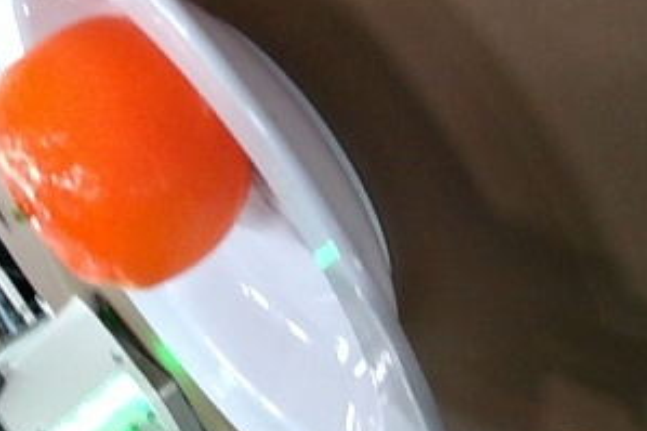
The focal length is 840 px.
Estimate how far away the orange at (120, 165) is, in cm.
21.8
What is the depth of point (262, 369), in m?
0.285
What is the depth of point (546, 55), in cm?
13.4
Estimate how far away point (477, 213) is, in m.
0.173
